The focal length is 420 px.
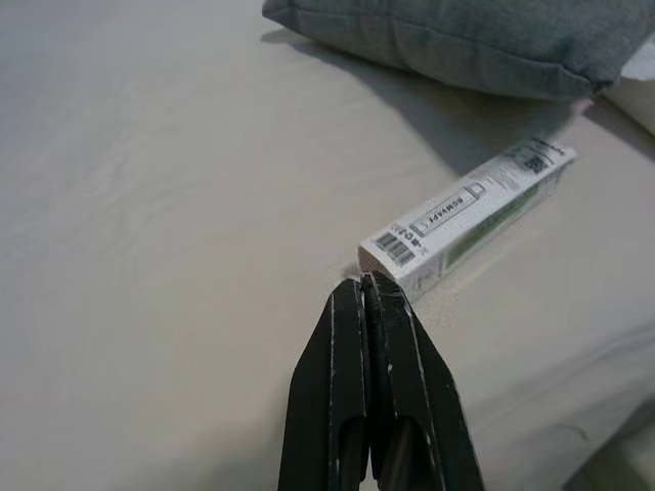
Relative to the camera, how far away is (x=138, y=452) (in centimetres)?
22.1

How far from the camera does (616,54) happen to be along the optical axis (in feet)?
0.610

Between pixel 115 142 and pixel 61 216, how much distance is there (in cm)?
8.7

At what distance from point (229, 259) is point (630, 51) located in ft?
0.794

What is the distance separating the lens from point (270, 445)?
212 millimetres

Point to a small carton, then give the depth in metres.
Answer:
[466, 210], 0.230 metres

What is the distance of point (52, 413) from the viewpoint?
0.241m

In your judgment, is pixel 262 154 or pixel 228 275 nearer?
pixel 228 275

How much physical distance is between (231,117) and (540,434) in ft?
1.076

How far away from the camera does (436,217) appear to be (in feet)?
0.752

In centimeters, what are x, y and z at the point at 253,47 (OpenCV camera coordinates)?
(-8.2, -21.2, 44.2)

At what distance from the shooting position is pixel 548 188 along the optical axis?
25.7 centimetres

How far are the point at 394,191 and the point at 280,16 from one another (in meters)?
0.219

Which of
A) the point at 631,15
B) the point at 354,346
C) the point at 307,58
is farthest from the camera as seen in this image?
the point at 307,58

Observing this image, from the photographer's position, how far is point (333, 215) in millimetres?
283

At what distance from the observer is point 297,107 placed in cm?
36.0

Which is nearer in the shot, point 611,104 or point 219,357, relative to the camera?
point 219,357

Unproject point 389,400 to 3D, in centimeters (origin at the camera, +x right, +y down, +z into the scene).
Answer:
(0.9, 2.5, 6.7)
